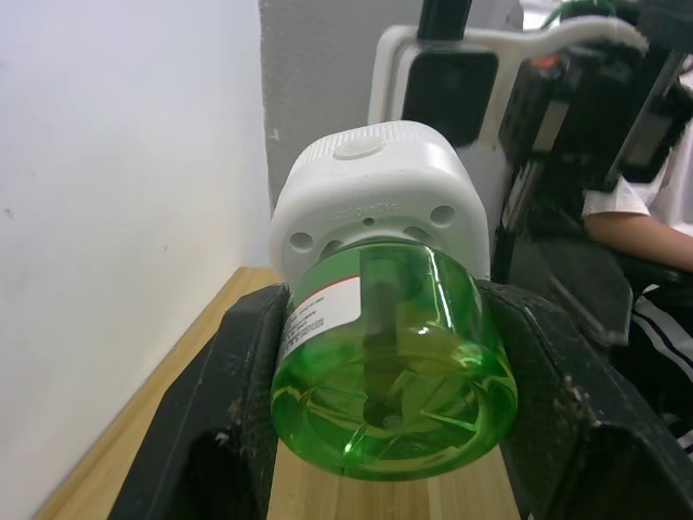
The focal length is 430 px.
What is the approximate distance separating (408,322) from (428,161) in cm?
4.1

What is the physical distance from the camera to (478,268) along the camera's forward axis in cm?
10.6

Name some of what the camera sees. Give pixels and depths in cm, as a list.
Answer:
- heater (374,200): 9.3 cm

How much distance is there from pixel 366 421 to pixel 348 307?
0.071ft

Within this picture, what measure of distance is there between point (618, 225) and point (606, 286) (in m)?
0.14

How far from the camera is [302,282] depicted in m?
0.09

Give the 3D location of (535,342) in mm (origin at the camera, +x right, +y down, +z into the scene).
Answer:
(31, 14, 68)

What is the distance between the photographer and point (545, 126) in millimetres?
168

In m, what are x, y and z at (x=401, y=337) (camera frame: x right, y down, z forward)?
(0.009, 0.012, 0.066)

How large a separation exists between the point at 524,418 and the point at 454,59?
0.13 m

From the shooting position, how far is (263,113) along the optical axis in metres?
0.65

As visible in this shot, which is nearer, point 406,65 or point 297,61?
point 406,65

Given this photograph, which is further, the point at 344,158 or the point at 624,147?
the point at 624,147

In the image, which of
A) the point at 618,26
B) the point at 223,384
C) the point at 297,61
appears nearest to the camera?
the point at 223,384

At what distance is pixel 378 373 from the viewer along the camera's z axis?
68 mm

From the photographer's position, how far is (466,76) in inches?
6.29

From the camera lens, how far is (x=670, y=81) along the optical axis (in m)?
0.16

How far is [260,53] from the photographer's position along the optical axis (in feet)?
2.04
